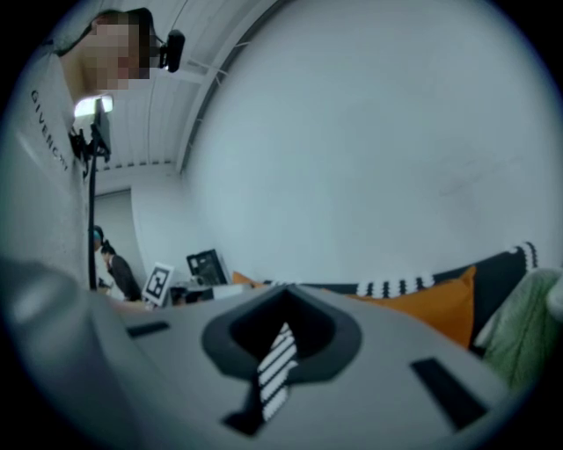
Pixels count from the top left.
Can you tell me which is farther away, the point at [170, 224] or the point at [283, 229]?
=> The point at [170, 224]
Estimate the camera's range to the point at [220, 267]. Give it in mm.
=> About 1557 millimetres
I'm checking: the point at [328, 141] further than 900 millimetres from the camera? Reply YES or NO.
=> NO
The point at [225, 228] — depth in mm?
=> About 1335 millimetres
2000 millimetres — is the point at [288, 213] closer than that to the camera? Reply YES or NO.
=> YES
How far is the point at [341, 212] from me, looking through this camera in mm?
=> About 548 millimetres
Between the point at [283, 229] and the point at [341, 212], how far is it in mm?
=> About 365 millimetres
